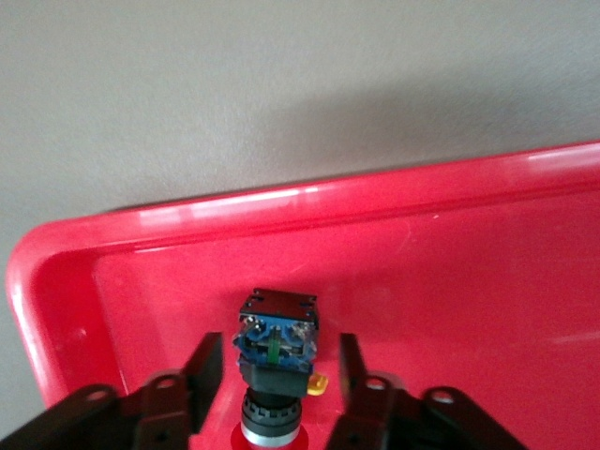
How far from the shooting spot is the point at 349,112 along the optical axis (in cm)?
16.1

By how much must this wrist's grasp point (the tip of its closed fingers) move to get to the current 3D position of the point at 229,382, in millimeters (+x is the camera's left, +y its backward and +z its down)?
(30, -35, 22)

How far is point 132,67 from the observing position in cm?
16.8

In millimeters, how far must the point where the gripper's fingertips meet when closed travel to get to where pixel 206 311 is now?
51

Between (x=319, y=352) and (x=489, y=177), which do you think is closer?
(x=489, y=177)

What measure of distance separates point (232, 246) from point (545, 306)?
0.152m

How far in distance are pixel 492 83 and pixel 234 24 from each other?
0.114 m

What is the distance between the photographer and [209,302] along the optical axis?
18.9 cm

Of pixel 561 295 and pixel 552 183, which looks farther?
pixel 561 295

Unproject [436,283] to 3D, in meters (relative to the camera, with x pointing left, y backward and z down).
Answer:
(-0.063, -0.173, 0.026)

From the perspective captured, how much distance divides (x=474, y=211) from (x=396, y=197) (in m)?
0.048

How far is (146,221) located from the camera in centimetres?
15.5

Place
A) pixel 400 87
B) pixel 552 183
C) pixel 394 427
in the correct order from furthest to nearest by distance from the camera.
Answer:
pixel 400 87
pixel 552 183
pixel 394 427

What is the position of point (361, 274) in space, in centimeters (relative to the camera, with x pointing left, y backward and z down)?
(-2.8, -17.6, 2.2)

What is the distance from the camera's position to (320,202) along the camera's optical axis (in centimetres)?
14.4

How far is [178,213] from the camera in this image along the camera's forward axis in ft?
0.501

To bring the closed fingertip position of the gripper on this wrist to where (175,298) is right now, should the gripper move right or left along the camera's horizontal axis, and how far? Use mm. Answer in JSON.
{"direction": "left", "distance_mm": 56}

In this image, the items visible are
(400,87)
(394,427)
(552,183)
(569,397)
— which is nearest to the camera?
(394,427)

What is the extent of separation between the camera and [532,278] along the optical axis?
0.167 metres

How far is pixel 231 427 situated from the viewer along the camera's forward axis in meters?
0.206

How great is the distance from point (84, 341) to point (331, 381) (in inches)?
5.15

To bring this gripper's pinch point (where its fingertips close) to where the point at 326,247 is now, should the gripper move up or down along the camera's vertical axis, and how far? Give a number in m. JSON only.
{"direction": "up", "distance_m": 0.053}

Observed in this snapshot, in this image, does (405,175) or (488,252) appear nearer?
(405,175)

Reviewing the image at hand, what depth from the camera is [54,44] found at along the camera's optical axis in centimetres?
16.9

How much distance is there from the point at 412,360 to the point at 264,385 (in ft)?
0.248

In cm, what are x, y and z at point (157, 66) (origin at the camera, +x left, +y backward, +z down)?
(6.7, -16.6, -7.5)

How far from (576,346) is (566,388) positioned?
2.3 cm
